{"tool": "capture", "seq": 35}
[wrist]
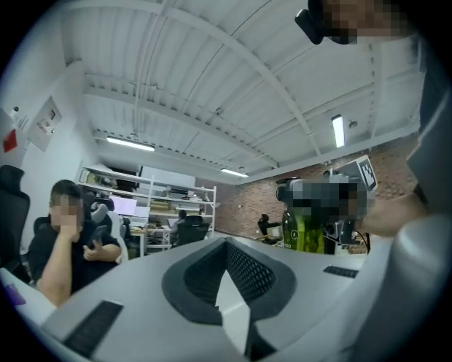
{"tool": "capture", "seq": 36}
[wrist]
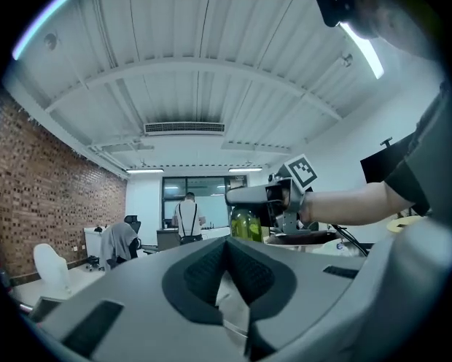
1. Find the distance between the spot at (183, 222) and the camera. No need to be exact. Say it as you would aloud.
One hundred ninety-three centimetres.
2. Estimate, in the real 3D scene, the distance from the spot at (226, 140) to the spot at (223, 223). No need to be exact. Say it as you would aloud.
Four hundred one centimetres.
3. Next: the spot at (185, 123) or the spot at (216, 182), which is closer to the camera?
The spot at (185, 123).
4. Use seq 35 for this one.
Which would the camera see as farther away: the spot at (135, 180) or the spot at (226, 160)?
The spot at (226, 160).
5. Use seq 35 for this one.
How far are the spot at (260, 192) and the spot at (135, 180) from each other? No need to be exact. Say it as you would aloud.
Five hundred fifty-four centimetres.
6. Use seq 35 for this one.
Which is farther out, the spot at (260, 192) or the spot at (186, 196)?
The spot at (260, 192).
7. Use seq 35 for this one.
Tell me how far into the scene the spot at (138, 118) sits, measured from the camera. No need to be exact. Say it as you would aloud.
Two hundred twenty-nine centimetres.
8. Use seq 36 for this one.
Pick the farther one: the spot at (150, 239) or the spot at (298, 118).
The spot at (150, 239).
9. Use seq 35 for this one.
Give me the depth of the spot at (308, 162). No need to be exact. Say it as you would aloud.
Three hundred seventy-two centimetres.
